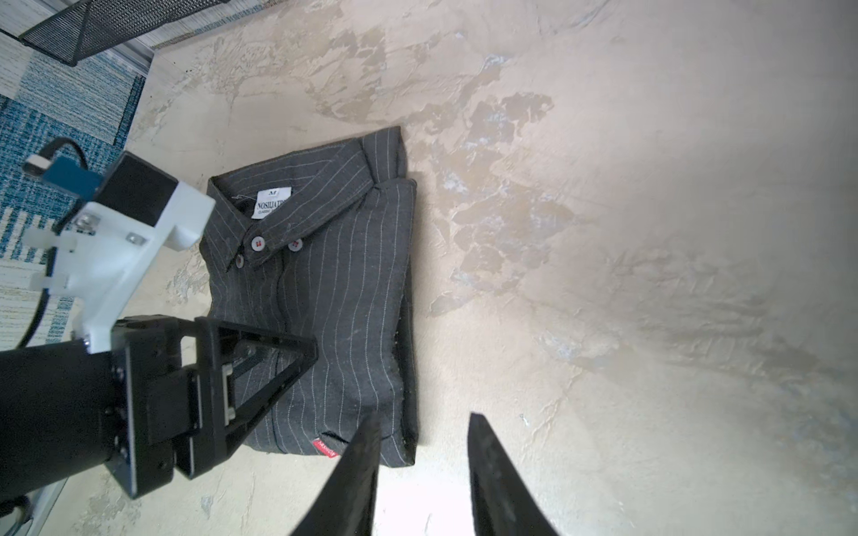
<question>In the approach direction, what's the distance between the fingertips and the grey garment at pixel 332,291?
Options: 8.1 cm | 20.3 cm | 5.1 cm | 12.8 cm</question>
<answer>12.8 cm</answer>
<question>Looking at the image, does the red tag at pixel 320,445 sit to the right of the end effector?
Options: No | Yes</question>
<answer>No</answer>
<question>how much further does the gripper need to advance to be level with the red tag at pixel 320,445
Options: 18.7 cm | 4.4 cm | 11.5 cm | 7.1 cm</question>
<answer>7.1 cm</answer>
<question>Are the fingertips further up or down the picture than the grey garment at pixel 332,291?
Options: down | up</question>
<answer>down</answer>
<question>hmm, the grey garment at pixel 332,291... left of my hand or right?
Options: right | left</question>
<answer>left</answer>
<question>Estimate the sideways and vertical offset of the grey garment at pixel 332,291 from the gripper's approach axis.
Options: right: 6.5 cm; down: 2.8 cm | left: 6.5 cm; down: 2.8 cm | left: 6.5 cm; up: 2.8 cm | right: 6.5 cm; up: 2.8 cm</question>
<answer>left: 6.5 cm; down: 2.8 cm</answer>
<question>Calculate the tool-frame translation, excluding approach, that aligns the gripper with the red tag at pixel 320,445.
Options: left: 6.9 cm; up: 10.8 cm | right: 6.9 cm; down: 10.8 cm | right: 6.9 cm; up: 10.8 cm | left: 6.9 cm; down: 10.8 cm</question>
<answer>left: 6.9 cm; down: 10.8 cm</answer>
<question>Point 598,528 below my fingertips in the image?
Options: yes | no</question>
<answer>yes</answer>
